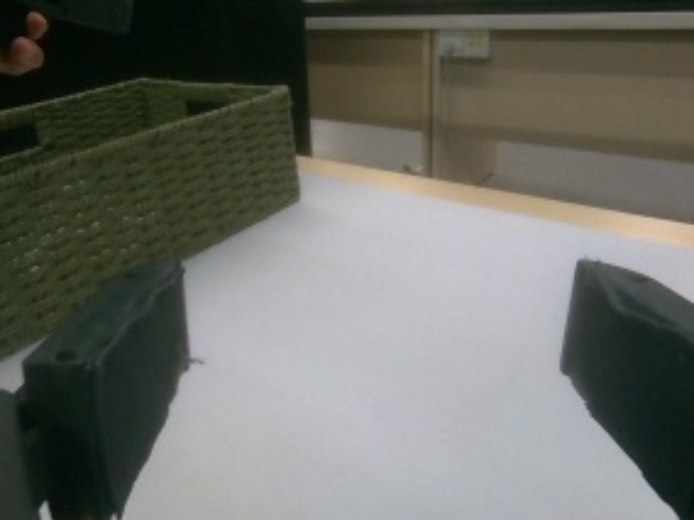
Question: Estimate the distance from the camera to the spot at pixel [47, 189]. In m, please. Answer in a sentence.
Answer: Relative to the camera, the spot at pixel [47, 189] sits at a depth of 0.362 metres.

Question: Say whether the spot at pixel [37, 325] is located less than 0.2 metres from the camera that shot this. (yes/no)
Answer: No

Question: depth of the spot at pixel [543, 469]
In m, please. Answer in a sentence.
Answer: The range from the camera to the spot at pixel [543, 469] is 0.262 metres.

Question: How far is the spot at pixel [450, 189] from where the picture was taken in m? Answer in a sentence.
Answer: From where the picture was taken, the spot at pixel [450, 189] is about 0.643 metres away.

